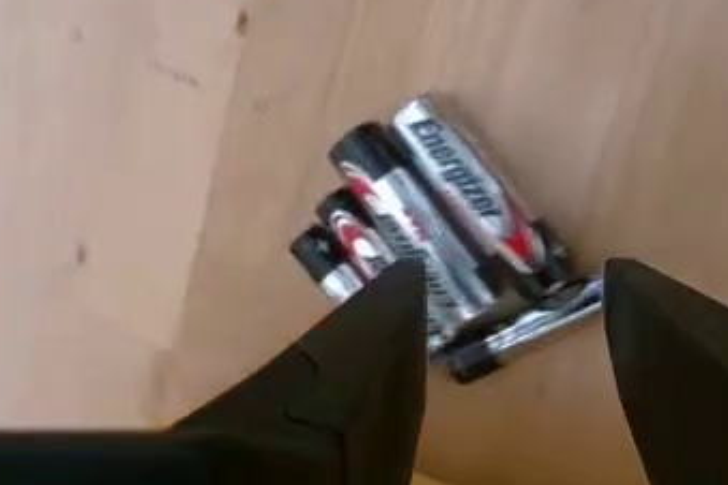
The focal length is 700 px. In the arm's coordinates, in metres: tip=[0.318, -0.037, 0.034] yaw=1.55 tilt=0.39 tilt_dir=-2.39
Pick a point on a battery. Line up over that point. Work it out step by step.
Battery: at (486, 209)
Going straight down, the gripper lands at: (550, 254)
Gap right in the picture: about -0.013 m
Gap up in the picture: about 0.009 m
Picture right, in the arm's axes = (cos(yaw), sin(yaw)) = (cos(1.55), sin(1.55)) = (0.021, 1.000)
Picture up, in the arm's axes = (-sin(yaw), cos(yaw)) = (-1.000, 0.021)
Move = gap right * picture right + gap up * picture up = -0.013 * (0.021, 1.000) + 0.009 * (-1.000, 0.021) = (-0.009, -0.013) m
Goal = tip + move = (0.318, -0.037) + (-0.009, -0.013) = (0.309, -0.050) m
Length of the move = sqrt((-0.009)^2 + (-0.013)^2) = 0.016 m
Already lined up (within 0.02 m)? 0.016 < 0.02, so yes
